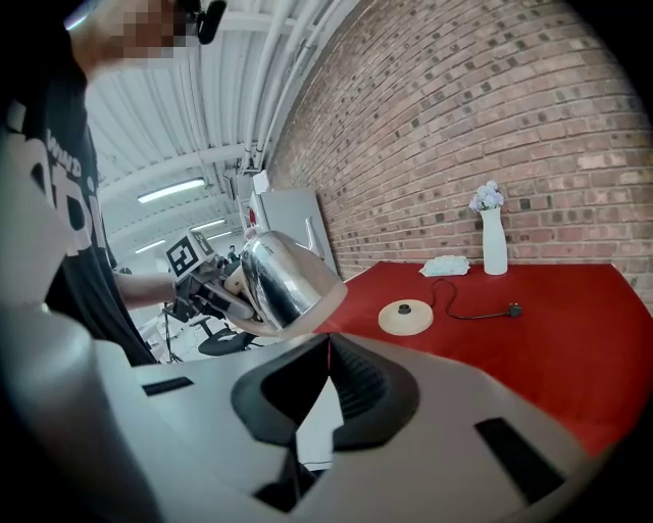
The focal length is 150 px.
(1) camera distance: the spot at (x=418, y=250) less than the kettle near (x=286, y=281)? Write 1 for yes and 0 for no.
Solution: 0
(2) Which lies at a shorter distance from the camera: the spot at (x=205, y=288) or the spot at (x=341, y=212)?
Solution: the spot at (x=205, y=288)
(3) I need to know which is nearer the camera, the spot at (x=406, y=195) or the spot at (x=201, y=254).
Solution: the spot at (x=201, y=254)
